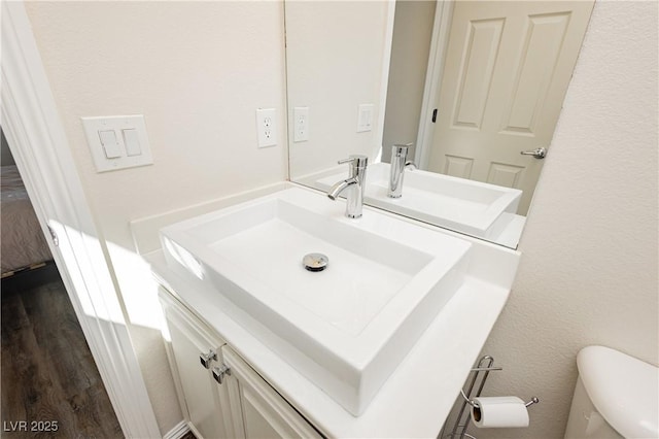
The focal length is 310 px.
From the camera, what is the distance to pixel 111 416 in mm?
1339

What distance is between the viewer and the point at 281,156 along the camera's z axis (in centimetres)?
120

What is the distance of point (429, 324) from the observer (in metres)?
0.68

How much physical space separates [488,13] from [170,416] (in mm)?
1651

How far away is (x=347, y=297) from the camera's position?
0.74m

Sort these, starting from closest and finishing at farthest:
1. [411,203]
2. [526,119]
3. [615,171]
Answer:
[615,171] < [526,119] < [411,203]

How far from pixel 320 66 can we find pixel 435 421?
1115 millimetres

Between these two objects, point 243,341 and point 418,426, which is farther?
point 243,341

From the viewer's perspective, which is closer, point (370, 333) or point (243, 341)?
point (370, 333)

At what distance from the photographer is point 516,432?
907 millimetres

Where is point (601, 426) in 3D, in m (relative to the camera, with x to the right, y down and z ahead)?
(0.53, 0.40, 0.60)

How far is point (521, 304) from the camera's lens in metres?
0.80

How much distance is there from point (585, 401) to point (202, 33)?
1.29 meters

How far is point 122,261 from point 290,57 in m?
0.85

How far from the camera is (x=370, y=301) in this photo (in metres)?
0.73

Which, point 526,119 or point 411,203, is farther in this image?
point 411,203

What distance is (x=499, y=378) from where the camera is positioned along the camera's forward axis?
2.95 feet

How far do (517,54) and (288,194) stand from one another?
2.57 ft

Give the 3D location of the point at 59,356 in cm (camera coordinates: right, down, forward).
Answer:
(-144, 73, 164)

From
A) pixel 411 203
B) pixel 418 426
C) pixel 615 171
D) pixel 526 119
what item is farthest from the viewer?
pixel 411 203

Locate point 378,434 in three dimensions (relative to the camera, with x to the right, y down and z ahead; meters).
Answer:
(0.07, 0.33, 0.46)

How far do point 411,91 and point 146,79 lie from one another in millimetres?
743

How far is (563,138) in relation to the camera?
643 millimetres
